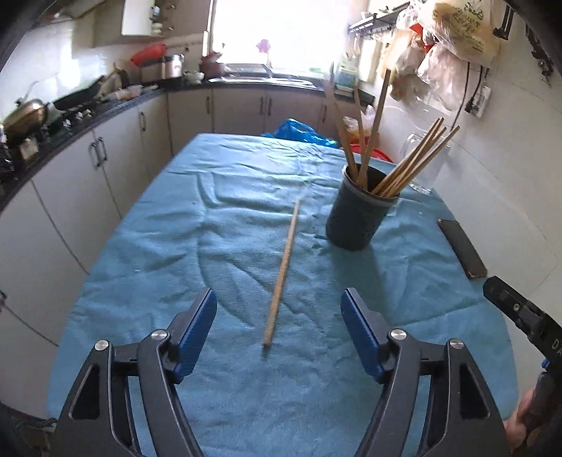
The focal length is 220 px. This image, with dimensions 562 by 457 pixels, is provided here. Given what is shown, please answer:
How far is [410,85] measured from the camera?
27.50 inches

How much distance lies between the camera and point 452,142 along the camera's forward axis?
1.720 feet

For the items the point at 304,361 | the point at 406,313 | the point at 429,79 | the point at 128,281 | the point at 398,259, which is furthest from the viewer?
the point at 429,79

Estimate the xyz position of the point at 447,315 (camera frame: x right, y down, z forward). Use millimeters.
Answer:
(249, 120, 231)

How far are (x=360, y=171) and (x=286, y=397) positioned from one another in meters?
0.25

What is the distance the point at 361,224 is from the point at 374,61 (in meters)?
1.49

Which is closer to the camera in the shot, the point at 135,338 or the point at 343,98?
the point at 135,338

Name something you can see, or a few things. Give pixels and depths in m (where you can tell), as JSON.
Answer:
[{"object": "blue bag", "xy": [298, 129], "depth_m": 0.860}, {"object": "dark utensil holder", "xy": [358, 220], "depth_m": 0.263}, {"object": "blue tablecloth", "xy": [217, 245], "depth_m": 0.275}, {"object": "counter", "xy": [105, 115]}]

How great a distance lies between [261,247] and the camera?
0.28m

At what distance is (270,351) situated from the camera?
19.0 centimetres

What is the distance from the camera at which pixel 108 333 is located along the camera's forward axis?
0.529 feet

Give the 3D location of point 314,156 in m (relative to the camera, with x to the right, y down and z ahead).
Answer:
(0.088, -0.192, 0.509)

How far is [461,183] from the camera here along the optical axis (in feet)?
1.67

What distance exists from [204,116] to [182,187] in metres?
1.24

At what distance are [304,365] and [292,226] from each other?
0.20 m

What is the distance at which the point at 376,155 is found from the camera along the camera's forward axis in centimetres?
90.1

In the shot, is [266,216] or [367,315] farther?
[266,216]

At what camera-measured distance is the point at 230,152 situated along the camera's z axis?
1.557ft
